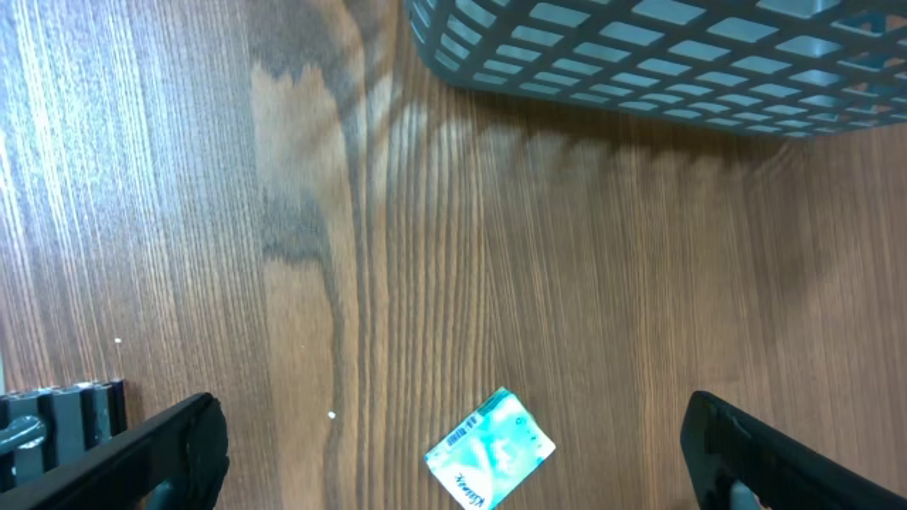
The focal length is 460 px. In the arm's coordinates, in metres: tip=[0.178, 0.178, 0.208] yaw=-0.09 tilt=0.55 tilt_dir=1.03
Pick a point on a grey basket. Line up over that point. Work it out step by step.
Grey basket: at (785, 68)
Spot straight below the gripper: (367, 314)
Gap right in the picture ~ 0.184 m
Gap up in the picture ~ 0.129 m
Picture right, in the arm's axes = (cos(yaw), sin(yaw)) = (cos(-0.09), sin(-0.09)) = (0.996, -0.090)
Picture up, in the arm's axes = (-sin(yaw), cos(yaw)) = (0.090, 0.996)
Move = gap right * picture right + gap up * picture up = 0.184 * (0.996, -0.090) + 0.129 * (0.090, 0.996) = (0.195, 0.112) m
Target = tip + move = (0.178, 0.178) + (0.195, 0.112) = (0.373, 0.290) m
Length of the move = sqrt(0.195**2 + 0.112**2) = 0.225 m
Lined up already (within 0.02 m)? 0.225 >= 0.02, so no
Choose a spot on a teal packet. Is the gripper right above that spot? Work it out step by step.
Teal packet: at (496, 448)
Spot straight below the gripper: (367, 314)
Gap right in the picture ~ 0.084 m
Gap up in the picture ~ -0.088 m
Picture right, in the arm's axes = (cos(yaw), sin(yaw)) = (cos(-0.09), sin(-0.09)) = (0.996, -0.090)
Picture up, in the arm's axes = (-sin(yaw), cos(yaw)) = (0.090, 0.996)
Move = gap right * picture right + gap up * picture up = 0.084 * (0.996, -0.090) + (-0.088) * (0.090, 0.996) = (0.076, -0.095) m
Target = tip + move = (0.178, 0.178) + (0.076, -0.095) = (0.254, 0.083) m
Length of the move = sqrt(0.076**2 + (-0.095)**2) = 0.122 m
Lined up (within 0.02 m)? 0.122 >= 0.02, so no
